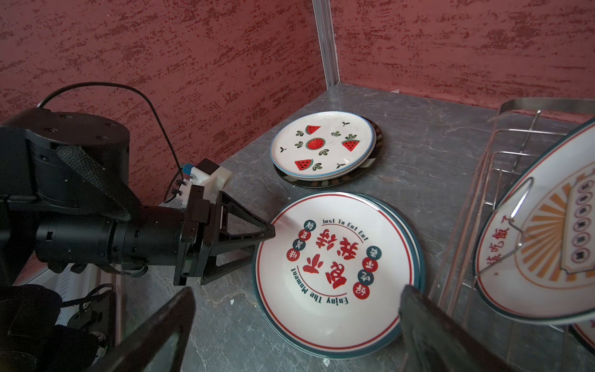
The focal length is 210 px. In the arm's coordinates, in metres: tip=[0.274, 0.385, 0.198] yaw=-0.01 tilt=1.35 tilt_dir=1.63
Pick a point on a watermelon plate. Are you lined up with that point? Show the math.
Watermelon plate: pixel (320, 143)
Where the gripper would land if it went straight down: below the picture
Offset right in the picture: about 0.020 m
Offset up in the picture: about 0.340 m
Picture right, in the arm's axes = (cos(yaw), sin(yaw)) = (cos(-0.01), sin(-0.01)) = (1.000, -0.010)
Picture up, in the arm's axes = (-sin(yaw), cos(yaw)) = (0.010, 1.000)
Move = offset right * picture right + offset up * picture up = 0.020 * (1.000, -0.010) + 0.340 * (0.010, 1.000) = (0.023, 0.340) m
New position = tip + move = (0.274, 0.385) + (0.023, 0.340) = (0.297, 0.725) m
Length of the move = sqrt(0.023^2 + 0.340^2) = 0.341 m
Lined up (within 0.02 m)? 0.341 >= 0.02, so no
